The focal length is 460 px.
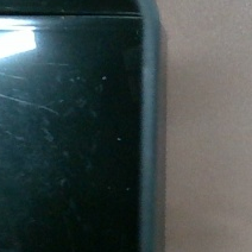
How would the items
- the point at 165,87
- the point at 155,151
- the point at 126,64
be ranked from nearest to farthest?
the point at 155,151, the point at 126,64, the point at 165,87

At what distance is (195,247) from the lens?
0.224 metres

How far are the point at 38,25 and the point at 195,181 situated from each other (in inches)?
3.90

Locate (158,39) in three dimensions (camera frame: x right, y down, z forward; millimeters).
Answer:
(10, -27, 142)

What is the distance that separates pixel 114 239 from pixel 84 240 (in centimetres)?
1.3

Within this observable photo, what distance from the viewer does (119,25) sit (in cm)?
18.3

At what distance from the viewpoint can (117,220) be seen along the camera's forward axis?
0.645 ft

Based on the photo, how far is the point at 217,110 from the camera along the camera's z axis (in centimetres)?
20.9

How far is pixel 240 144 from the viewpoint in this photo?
8.25 inches

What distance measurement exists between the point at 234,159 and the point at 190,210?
33mm

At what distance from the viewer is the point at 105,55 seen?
0.186 metres

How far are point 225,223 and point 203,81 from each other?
0.230 feet

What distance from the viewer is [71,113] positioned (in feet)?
0.631

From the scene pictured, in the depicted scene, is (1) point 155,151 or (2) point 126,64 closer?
(1) point 155,151

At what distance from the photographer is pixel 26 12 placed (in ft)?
0.615

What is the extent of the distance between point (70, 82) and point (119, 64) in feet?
0.070

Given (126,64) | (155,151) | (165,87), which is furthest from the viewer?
(165,87)

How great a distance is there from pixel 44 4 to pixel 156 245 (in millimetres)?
102

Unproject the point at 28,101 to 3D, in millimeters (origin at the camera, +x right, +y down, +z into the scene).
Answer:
(-40, -10, 194)

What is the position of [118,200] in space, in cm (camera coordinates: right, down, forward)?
(-0.3, 3.1, 19.5)

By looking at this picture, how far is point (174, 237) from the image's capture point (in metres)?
0.223

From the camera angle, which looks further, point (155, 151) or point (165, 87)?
point (165, 87)
